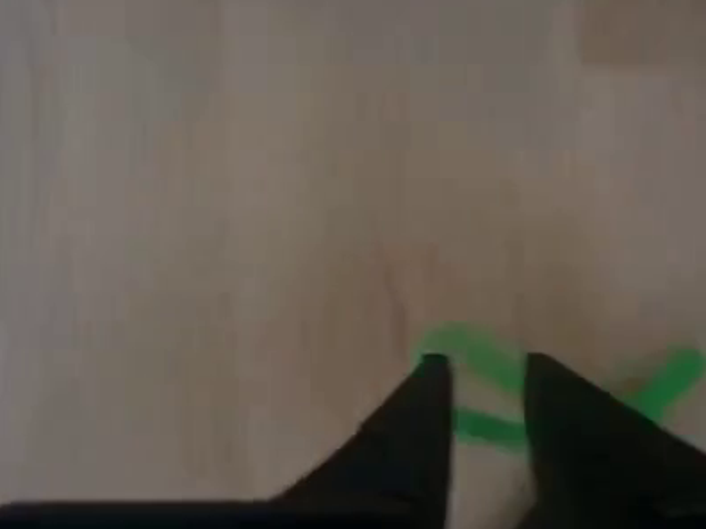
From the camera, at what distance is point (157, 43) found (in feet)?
0.506

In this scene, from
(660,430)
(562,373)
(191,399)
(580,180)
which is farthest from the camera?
(191,399)

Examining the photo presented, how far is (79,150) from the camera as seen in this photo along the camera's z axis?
0.160 metres

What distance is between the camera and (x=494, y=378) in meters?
0.139

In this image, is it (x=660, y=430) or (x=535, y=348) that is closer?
(x=660, y=430)

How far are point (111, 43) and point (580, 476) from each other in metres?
0.149

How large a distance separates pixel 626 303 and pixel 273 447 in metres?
0.096

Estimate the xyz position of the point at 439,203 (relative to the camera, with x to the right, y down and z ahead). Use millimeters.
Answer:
(21, -15, 140)

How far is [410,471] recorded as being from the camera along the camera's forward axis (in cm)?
6.2

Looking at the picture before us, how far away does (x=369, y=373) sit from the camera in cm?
14.6

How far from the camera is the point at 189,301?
155mm

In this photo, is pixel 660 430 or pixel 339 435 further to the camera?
pixel 339 435

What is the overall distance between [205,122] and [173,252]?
0.034 m

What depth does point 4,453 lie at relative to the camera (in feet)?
0.551

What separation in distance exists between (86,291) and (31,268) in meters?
0.016

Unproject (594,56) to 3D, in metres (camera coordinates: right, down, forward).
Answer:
(0.057, -0.050, 0.131)

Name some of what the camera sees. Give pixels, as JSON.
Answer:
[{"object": "bright green rubber band", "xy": [482, 417]}]

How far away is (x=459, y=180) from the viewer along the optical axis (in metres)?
0.139
